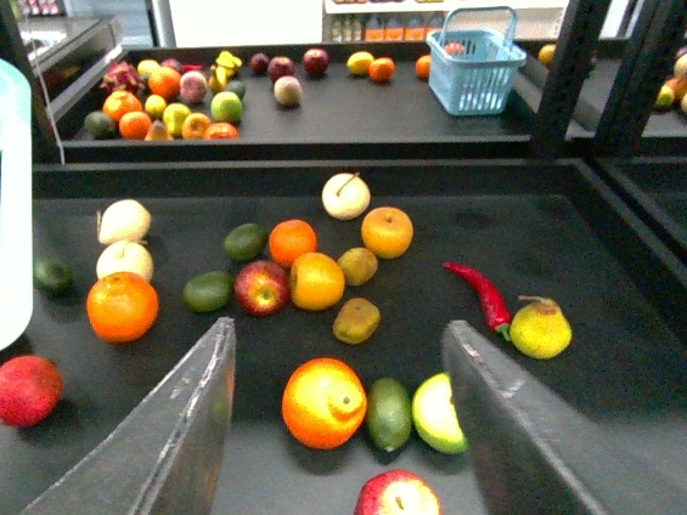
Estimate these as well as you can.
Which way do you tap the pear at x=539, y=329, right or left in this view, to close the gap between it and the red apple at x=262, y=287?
left
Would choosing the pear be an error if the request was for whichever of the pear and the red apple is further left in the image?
yes
